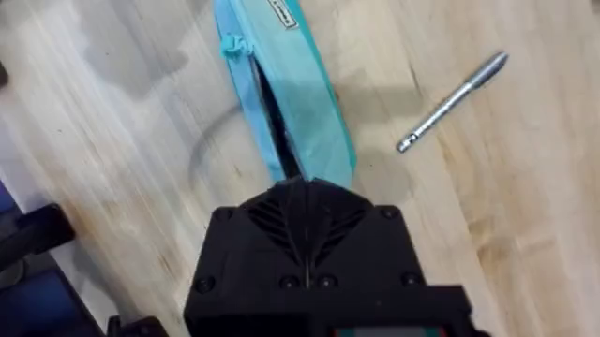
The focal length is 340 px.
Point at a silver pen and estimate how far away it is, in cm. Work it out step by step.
Position in the image: (453, 101)
Edges: (396, 149), (506, 53)
Apparent size = sqrt((506 - 396)^2 + (149 - 53)^2) = 146 px
True size: about 14.5 cm
Distance from the camera = focal length * true size / apparent size = 340 * 14.5 / 146 = 33.8 cm
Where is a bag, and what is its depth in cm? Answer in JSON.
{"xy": [300, 103], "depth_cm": 27.6}
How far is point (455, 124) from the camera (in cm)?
36.7
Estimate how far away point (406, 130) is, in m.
0.37
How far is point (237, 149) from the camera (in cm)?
36.8
